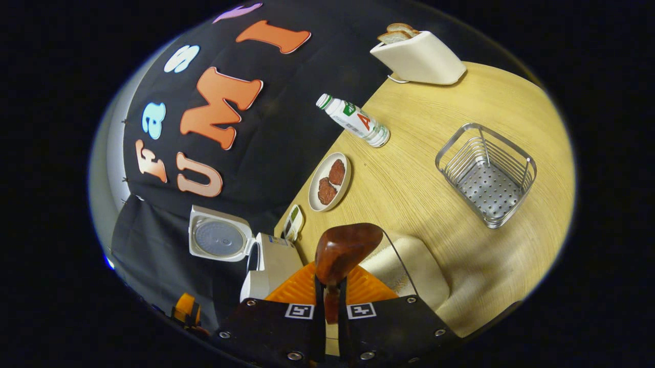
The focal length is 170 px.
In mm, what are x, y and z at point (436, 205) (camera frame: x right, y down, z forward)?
(162, 30, 207)

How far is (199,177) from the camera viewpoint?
0.641 metres

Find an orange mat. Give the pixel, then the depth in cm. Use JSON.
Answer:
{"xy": [302, 289], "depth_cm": 8.7}

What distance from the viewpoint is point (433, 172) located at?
0.228 meters

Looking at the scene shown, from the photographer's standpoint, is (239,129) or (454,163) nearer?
(454,163)

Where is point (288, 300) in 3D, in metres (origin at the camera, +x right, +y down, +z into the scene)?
(-0.024, 0.076, 0.074)

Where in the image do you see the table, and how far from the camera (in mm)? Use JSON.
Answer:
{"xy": [409, 179], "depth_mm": 270}

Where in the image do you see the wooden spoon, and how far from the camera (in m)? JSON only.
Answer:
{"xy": [346, 251], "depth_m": 0.074}

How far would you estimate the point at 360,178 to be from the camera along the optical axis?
0.395m

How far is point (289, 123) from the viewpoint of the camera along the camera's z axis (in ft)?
1.874

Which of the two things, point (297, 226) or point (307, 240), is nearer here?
point (307, 240)

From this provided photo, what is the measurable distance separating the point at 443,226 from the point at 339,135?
560 mm

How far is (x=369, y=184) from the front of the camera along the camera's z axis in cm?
35.9

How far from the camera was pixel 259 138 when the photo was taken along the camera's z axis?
590 mm

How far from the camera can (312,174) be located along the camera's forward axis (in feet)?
2.140

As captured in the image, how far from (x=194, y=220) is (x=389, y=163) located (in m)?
0.573

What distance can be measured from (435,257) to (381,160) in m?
0.256

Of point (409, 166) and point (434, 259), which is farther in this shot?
point (409, 166)

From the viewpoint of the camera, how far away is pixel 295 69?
42.2 cm

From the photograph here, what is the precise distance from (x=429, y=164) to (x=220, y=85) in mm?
708

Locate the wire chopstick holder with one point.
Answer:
[486, 176]
